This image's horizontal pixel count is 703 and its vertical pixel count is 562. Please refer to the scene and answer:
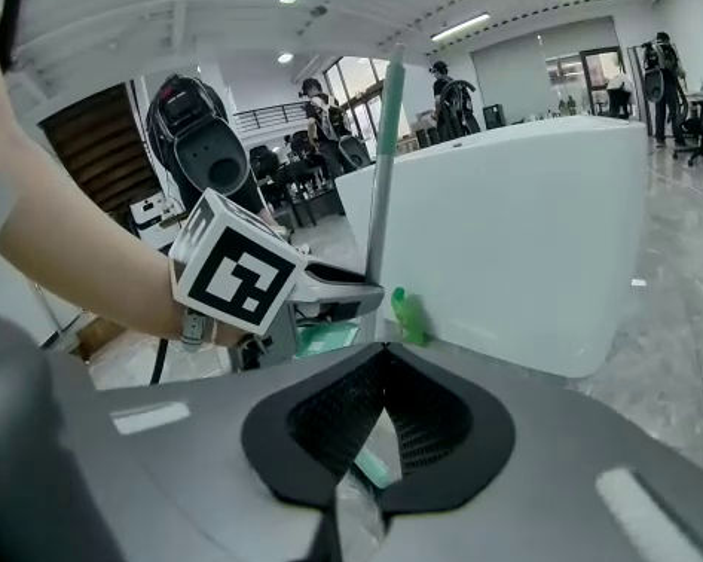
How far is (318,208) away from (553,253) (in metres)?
3.158

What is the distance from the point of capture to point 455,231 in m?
0.438

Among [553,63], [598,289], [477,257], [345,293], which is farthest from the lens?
[553,63]

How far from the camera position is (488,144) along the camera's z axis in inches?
11.21

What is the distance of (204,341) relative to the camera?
7.11 inches

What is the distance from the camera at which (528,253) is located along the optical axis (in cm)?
33.8

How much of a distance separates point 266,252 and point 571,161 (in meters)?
0.406

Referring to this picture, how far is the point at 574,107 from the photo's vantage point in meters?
2.407

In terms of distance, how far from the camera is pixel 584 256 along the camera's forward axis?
0.257m

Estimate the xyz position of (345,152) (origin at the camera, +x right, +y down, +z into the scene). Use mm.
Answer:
(-112, -1551, 2462)

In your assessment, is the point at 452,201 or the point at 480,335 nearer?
the point at 452,201

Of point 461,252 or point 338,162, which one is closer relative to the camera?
point 461,252

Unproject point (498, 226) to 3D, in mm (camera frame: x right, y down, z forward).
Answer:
(276, -97, 356)

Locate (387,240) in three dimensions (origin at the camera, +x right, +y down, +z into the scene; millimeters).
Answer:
(101, -117, 631)

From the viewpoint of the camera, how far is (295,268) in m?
0.159

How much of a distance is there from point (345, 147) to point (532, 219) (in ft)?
8.713

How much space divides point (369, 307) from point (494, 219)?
305 millimetres

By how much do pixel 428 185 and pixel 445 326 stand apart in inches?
17.03

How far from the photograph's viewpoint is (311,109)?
2.195 meters

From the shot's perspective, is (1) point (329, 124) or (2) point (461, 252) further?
(1) point (329, 124)

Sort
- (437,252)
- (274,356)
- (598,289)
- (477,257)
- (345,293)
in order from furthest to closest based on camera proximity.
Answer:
1. (437,252)
2. (477,257)
3. (598,289)
4. (345,293)
5. (274,356)

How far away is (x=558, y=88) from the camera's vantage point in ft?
7.894

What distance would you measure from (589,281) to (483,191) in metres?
0.263
